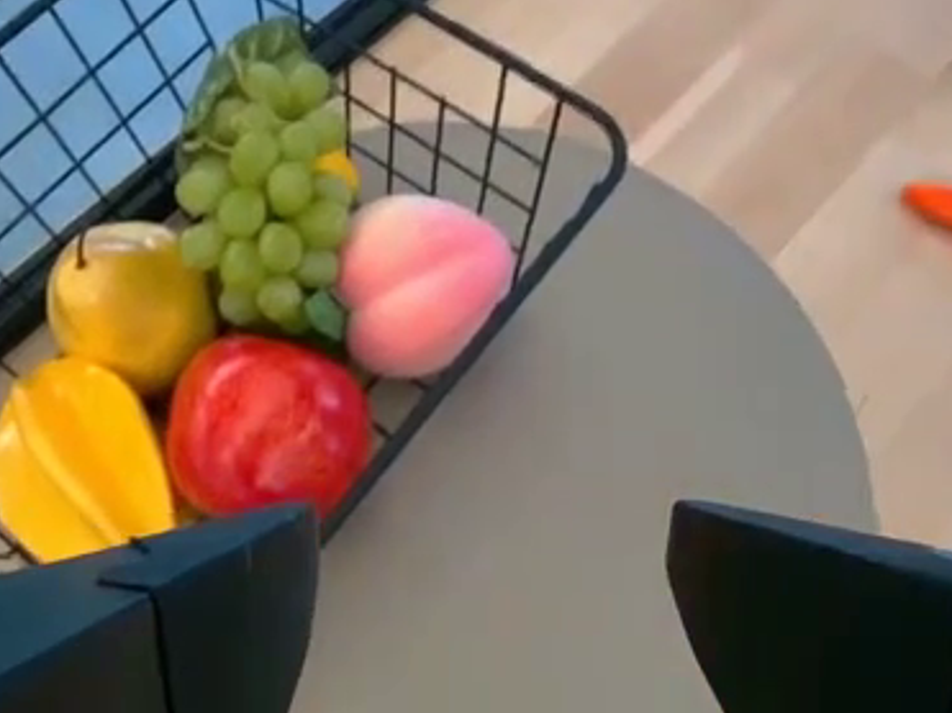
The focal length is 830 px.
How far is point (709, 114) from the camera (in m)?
0.440
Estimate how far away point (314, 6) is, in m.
0.476
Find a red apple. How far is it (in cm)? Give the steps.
Location: (268, 409)
Opposite edges: (168, 425), (370, 425)
Size in pixels = 370 - 168 = 202 px
True size ≈ 7.8 cm
Distance = focal length · true size / size in pixels = 830 · 7.8 / 202 = 32.0 cm
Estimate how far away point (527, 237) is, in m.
0.412
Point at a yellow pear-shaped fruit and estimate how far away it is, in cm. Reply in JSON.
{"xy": [75, 450], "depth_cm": 31.6}
